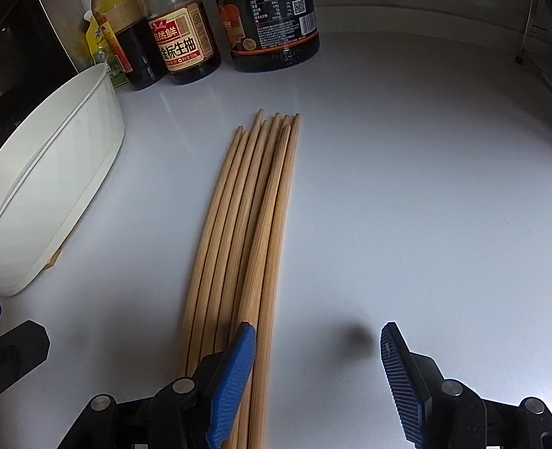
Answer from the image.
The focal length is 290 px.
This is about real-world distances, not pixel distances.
If I drew a straight line from point column 258, row 197 to point column 303, row 352, how long would it be?
Answer:
Around 0.094 m.
How far back from the lens is point column 344, row 60?
Answer:
It's 0.271 m away.
What's the length of the vector from point column 435, row 121 to point column 435, row 288?
Answer:
Approximately 0.138 m.
